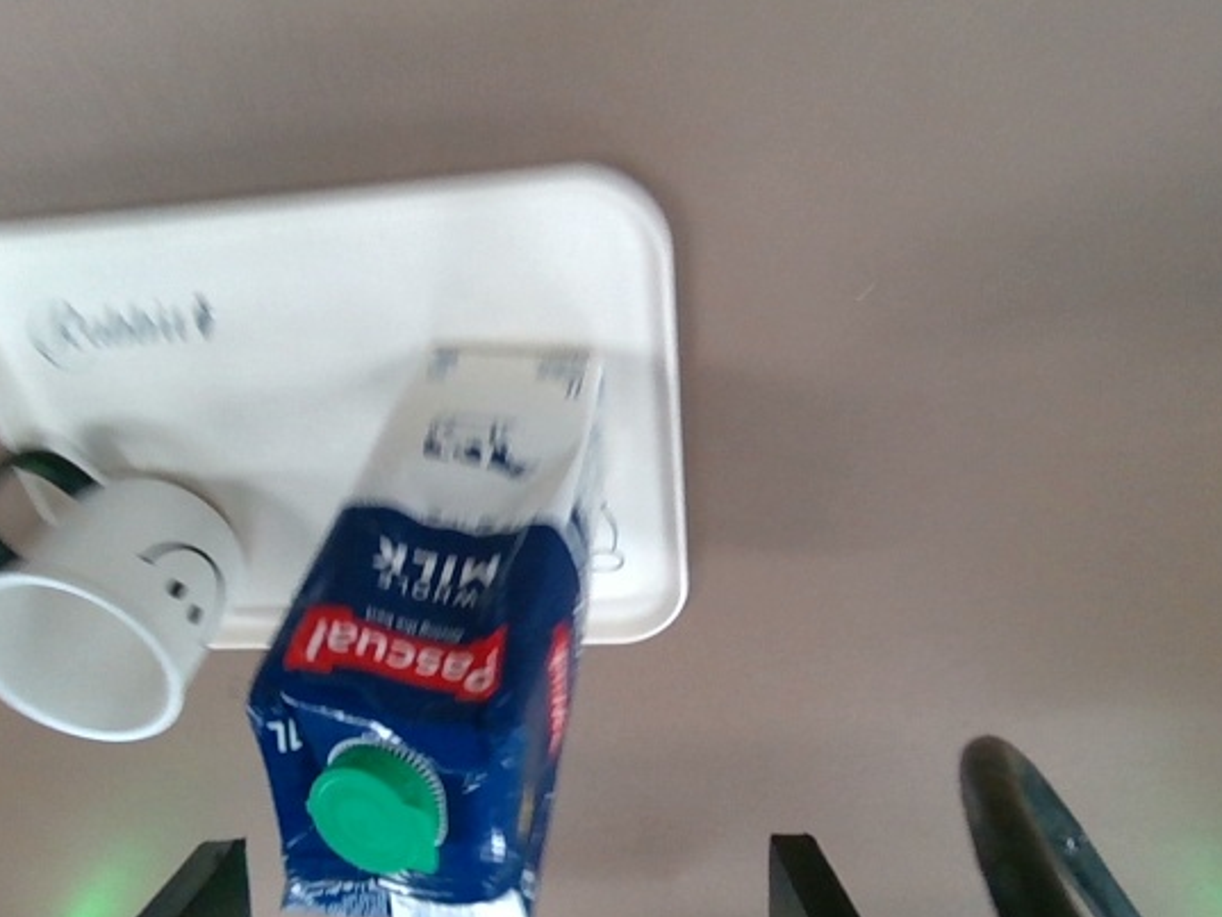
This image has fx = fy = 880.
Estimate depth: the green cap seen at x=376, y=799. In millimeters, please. About 212mm.
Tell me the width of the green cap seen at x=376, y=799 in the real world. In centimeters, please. About 3.4cm.
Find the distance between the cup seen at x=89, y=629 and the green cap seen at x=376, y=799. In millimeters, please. About 270mm.
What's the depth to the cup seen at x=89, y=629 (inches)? About 16.3in.
